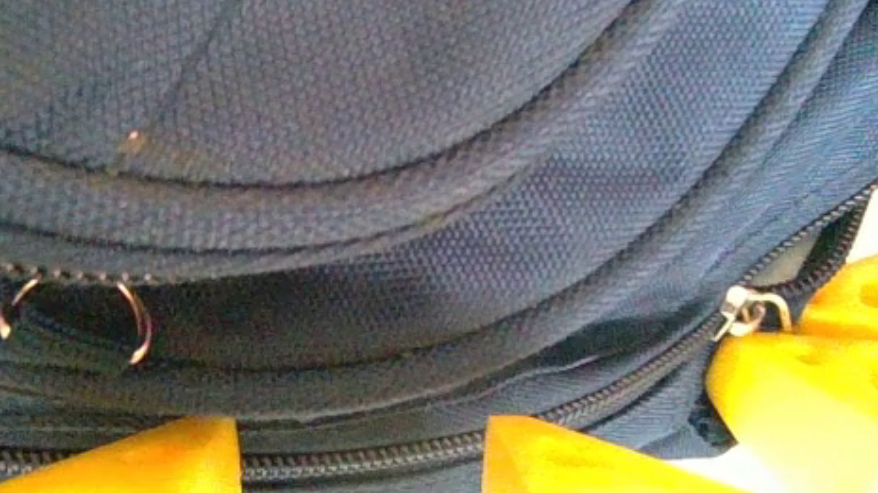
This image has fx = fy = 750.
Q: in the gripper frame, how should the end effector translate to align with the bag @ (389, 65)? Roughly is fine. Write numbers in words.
right by zero inches / up by two inches
